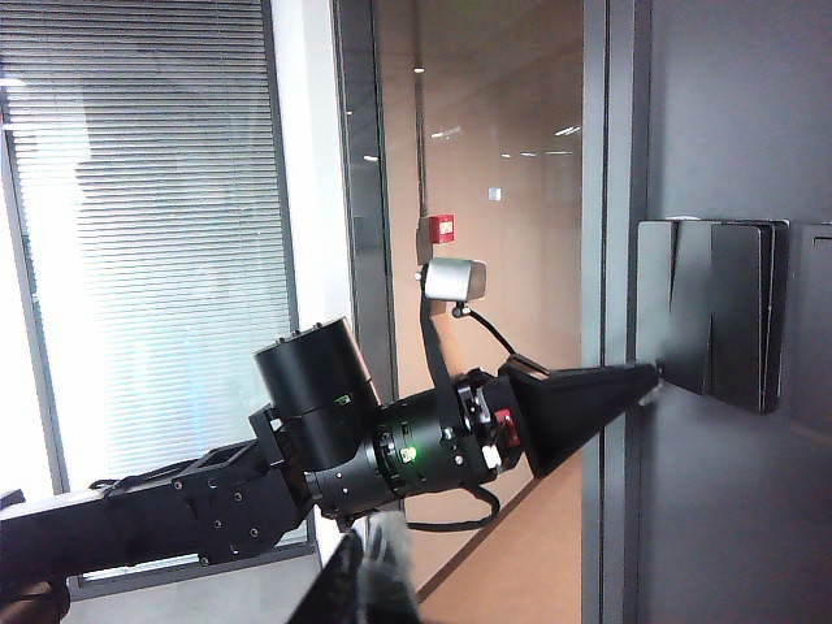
1. How much more must the gripper move forward for its fingers to be level with the switch plate at (709, 313)?
Around 7.3 inches
2. Looking at the image, is the switch plate at (709, 313) situated on the gripper's left or right?
Right
